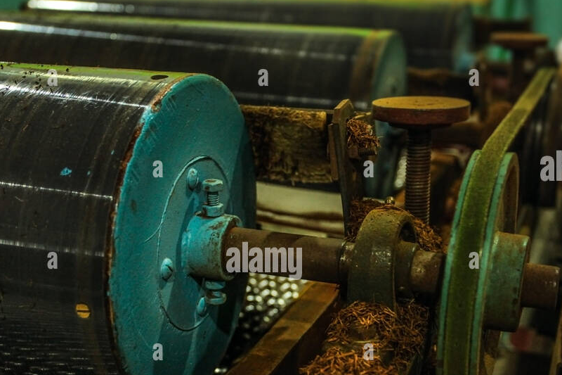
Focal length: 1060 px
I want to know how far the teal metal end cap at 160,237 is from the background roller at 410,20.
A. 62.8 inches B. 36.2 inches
B. 36.2 inches
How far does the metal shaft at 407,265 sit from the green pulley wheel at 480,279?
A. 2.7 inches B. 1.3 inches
A. 2.7 inches
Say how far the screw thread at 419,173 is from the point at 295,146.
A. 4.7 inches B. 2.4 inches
A. 4.7 inches
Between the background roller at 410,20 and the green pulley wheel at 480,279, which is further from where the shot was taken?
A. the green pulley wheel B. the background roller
B. the background roller
